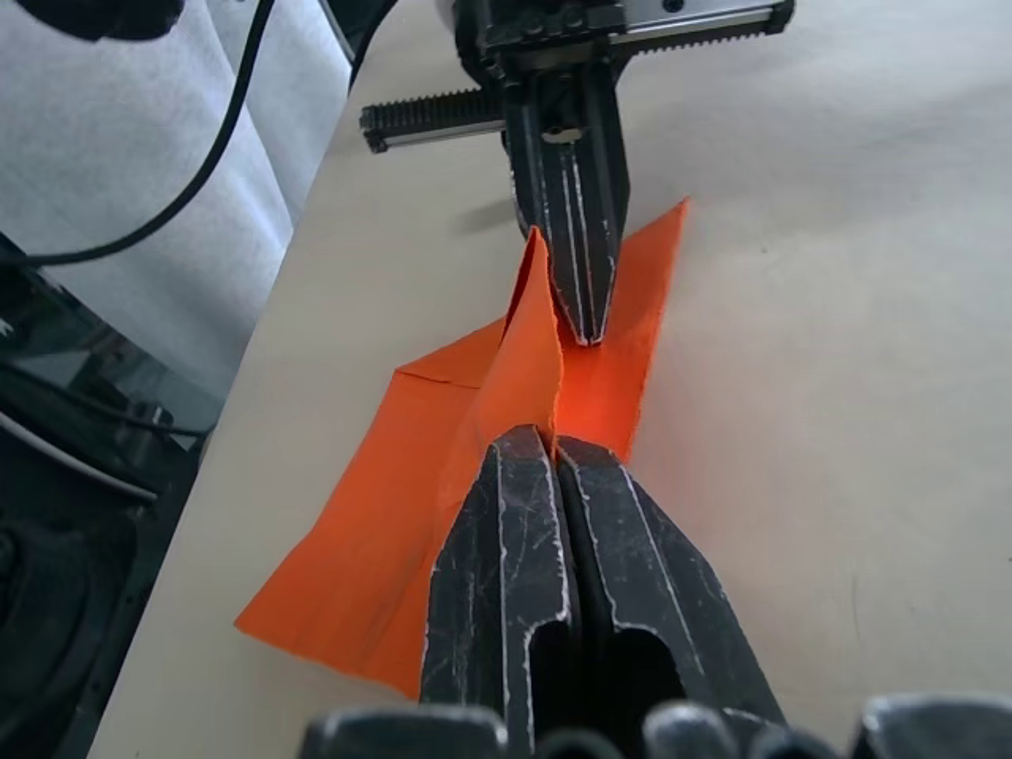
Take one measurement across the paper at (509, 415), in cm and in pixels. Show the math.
Real size ≈ 14.2 cm
Endpoints: (299, 656), (683, 218)
Size in the image = √((683 − 299)² + (656 − 218)²) = 582 px
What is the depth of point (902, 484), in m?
0.112
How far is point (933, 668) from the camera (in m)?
0.095
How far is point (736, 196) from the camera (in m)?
0.169
